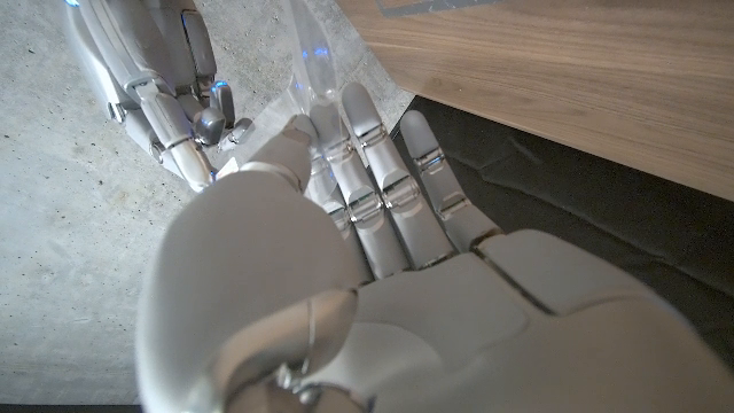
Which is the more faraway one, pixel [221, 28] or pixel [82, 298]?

Pixel [82, 298]

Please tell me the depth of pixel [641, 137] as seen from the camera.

Approx. 29.1 cm

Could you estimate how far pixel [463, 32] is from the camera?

Approx. 39.0 cm

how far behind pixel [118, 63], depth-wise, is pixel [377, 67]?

Approx. 65.8 cm

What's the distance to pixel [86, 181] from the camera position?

Approx. 64.6 cm

